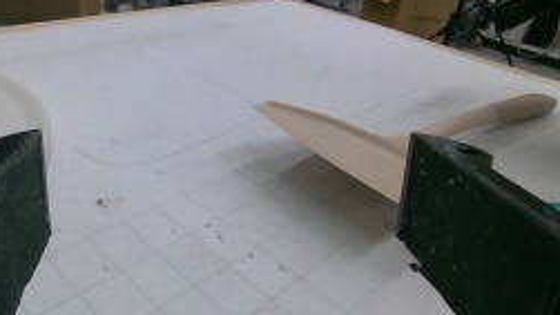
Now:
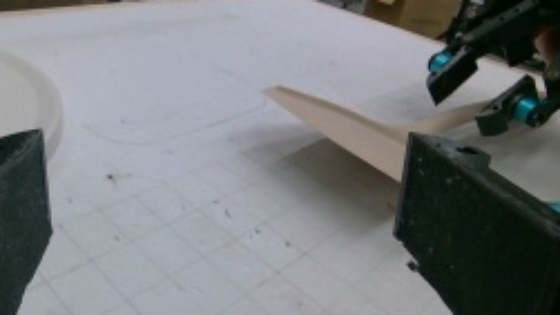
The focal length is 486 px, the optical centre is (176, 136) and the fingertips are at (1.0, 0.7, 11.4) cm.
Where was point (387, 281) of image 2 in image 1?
[384, 305]
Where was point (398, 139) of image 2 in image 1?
[394, 150]
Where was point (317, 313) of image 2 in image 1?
out of view
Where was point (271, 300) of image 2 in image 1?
out of view
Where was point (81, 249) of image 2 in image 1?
[69, 281]
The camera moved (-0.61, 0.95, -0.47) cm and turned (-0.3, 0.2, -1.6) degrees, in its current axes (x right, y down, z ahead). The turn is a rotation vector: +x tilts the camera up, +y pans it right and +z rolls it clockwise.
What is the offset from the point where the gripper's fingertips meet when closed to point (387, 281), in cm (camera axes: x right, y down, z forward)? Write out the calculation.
Same point in image 1: (384, 305)
Lens distortion: small
Without the rotation = (384, 305) rotated by (0.3, -0.2, 1.6) degrees = (377, 308)
Parallax in y = 308 - 281 = 27 px
Pixels from centre = 308 - 136 = 172 px
Depth = (focal length · move down - pixels from centre · move ahead) / parallax = (486 · 0.95 - 172 · (-0.47)) / 27 = (461.7 - (-80.84)) / 27 = 542.54 / 27 = 20.1 cm
Right of the camera = (x - centre x) · depth / focal length = (387 - 176) · 20.1 / 486 = 8.7 cm
Down from the camera = (y - centre y) · depth / focal length = (281 - 136) · 20.1 / 486 = 6.0 cm
Offset = (right, down, depth) - fingertips = (8.7, 6.0, 20.1) - (1.0, 0.7, 11.4) = (7.7, 5.3, 8.7) cm
If I closed now, would that point be between the fingertips? no
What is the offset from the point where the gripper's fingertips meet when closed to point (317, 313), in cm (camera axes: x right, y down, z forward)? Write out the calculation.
Same point in image 1: out of view, so can't triangulate
Depth by eye ≈ 18.2 cm
Right of the camera = (x - centre x) · depth / focal length = (317 - 176) · 18.2 / 486 = 5.3 cm
Down from the camera = (y - centre y) · depth / focal length = (313 - 136) · 18.2 / 486 = 6.6 cm
Offset = (right, down, depth) - fingertips = (5.3, 6.6, 18.2) - (1.0, 0.7, 11.4) = (4.3, 5.9, 6.8) cm
If I closed now, would that point be between the fingertips? no
